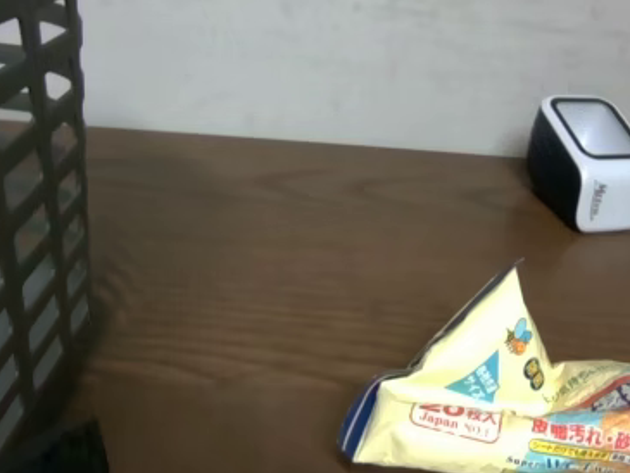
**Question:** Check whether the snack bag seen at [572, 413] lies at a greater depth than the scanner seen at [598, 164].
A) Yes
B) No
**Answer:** B) No

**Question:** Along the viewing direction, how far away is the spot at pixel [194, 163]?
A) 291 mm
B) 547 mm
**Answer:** B) 547 mm

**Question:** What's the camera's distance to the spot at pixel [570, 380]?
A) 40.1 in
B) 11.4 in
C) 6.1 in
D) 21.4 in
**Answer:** B) 11.4 in

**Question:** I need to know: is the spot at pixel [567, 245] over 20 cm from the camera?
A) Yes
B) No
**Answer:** A) Yes

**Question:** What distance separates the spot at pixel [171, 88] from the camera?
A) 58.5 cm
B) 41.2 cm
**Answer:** A) 58.5 cm

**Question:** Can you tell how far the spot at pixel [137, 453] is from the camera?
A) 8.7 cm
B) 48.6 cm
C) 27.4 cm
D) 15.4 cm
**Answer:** C) 27.4 cm

